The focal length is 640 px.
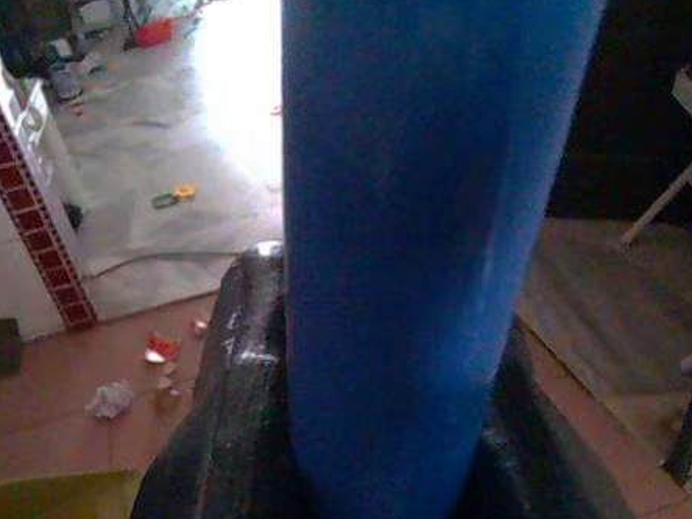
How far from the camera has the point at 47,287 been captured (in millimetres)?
1321

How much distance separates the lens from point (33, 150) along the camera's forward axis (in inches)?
50.93

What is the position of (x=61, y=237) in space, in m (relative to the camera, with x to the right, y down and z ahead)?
(-0.590, -0.045, 1.290)

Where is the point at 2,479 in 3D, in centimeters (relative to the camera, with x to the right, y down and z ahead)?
(-60.0, 38.3, 105.4)

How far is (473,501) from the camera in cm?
6.2

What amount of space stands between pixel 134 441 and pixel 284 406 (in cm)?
113.6

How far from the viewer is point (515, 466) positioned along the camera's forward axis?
60mm

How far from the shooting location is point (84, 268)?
1.438 meters

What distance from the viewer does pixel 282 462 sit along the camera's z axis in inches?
2.37

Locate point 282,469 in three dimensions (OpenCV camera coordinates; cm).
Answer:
(-0.6, 2.0, 6.0)

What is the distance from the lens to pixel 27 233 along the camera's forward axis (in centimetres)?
125.1

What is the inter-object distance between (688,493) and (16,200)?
49.51 inches

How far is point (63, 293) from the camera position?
133.5 cm

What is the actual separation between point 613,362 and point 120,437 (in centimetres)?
88.5

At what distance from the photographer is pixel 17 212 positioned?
4.018 ft

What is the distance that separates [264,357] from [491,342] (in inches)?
1.02

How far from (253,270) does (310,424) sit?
3.3cm
